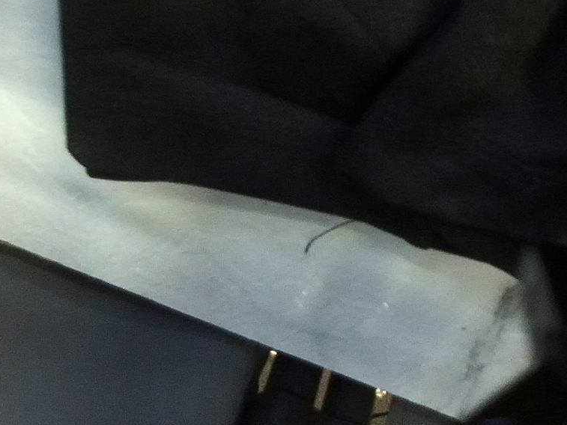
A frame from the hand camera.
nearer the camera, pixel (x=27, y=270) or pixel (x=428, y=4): pixel (x=428, y=4)
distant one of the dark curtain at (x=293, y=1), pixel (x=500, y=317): pixel (x=500, y=317)
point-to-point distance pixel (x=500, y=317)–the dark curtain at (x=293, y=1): 116 millimetres
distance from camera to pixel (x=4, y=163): 252 millimetres
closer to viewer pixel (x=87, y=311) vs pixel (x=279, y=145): pixel (x=279, y=145)
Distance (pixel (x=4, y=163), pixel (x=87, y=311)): 58 millimetres
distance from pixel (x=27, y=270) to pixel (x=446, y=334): 139 millimetres
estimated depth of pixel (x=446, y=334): 250 millimetres
